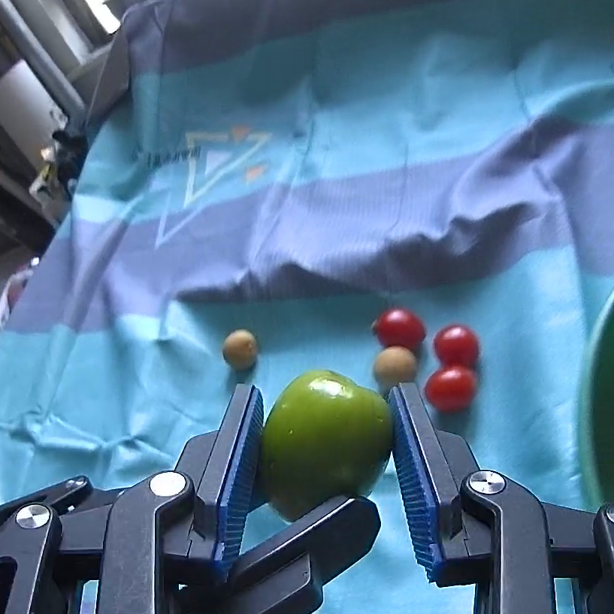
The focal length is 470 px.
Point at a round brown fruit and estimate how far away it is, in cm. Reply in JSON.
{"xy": [394, 364], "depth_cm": 26.8}
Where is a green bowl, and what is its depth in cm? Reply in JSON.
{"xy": [599, 362], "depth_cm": 15.8}
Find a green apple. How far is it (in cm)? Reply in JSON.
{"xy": [324, 442], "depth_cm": 10.2}
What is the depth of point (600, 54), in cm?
40.5
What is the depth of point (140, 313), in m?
0.40
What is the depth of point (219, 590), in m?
0.07
